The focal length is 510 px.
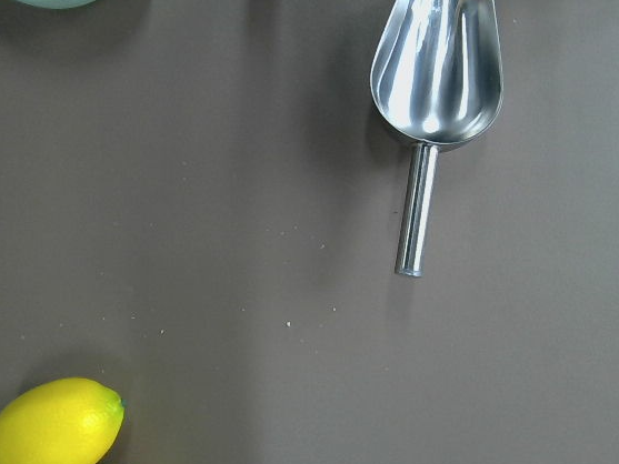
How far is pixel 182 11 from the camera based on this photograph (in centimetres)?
41.2

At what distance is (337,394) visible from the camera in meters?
0.402

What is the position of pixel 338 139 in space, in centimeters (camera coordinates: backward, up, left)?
(-40.9, 7.4, -2.3)

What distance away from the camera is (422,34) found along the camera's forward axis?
0.392 meters

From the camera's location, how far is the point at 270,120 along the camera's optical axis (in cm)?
41.0

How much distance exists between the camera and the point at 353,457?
40.0 centimetres

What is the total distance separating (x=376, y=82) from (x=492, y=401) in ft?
0.859

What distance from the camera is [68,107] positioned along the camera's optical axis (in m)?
0.409

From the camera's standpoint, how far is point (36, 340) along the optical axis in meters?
0.402

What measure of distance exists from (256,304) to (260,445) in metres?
0.108

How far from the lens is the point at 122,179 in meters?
0.407

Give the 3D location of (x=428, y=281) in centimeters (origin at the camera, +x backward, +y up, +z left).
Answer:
(-40.6, -3.9, -9.4)

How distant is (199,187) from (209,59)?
0.103 metres

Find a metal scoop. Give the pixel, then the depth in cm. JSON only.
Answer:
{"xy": [433, 61], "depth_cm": 39.3}

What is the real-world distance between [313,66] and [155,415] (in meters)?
0.301
